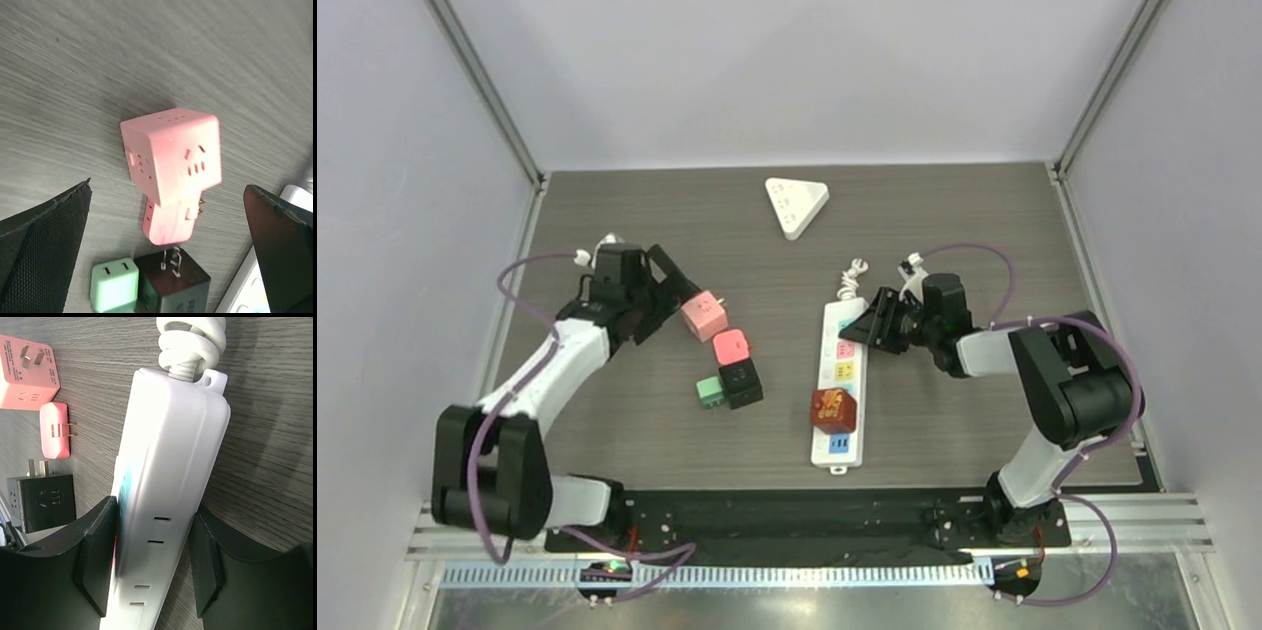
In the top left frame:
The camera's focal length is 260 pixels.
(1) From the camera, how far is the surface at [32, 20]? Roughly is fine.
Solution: 17 cm
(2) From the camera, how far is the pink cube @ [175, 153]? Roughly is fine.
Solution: 18 cm
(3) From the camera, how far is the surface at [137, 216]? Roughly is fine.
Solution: 26 cm
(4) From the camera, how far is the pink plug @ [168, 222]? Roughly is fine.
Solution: 25 cm
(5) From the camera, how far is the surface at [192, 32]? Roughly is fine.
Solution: 23 cm
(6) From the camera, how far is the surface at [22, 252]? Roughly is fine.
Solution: 8 cm
